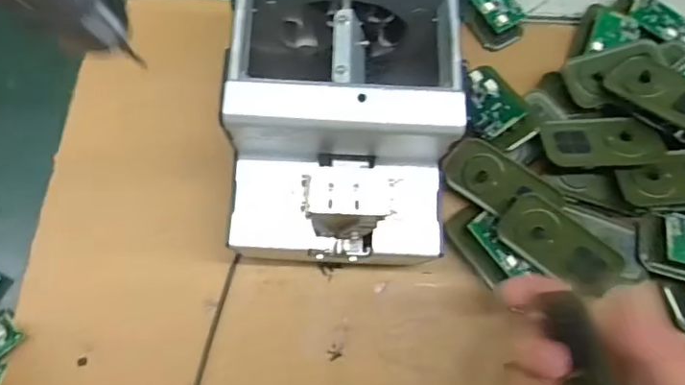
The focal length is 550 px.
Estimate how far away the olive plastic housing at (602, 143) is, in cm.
37.5
